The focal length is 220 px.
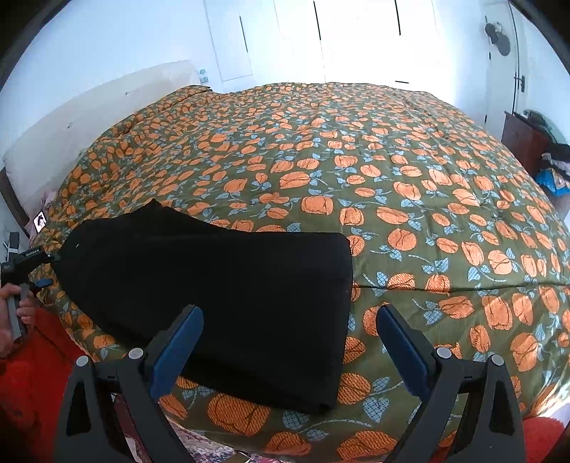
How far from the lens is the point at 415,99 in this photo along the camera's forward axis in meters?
0.86

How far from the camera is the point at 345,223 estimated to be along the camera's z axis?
275 mm

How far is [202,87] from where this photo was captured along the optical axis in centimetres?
144.8

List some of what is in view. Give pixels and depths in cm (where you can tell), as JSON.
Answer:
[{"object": "pants", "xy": [213, 295], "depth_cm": 18.0}, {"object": "cream headboard", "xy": [78, 114]}]

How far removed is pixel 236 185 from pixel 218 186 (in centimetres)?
4.0

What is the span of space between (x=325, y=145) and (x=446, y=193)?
0.922 feet

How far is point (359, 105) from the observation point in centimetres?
73.1

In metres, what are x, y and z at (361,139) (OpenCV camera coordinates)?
(0.173, -0.255, 0.466)

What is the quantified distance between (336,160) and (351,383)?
381 mm

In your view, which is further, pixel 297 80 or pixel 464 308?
pixel 297 80

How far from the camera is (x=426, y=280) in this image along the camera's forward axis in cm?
19.8

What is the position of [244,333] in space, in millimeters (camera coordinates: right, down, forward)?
(-34, 68, 154)

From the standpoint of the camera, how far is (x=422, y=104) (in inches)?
29.90

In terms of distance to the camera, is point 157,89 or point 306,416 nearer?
point 306,416

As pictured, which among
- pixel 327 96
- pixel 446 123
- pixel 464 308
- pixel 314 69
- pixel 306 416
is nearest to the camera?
pixel 306 416

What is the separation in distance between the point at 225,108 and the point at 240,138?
2.099 feet

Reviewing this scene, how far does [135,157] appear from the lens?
69.5 centimetres

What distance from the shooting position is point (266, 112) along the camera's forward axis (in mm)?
777
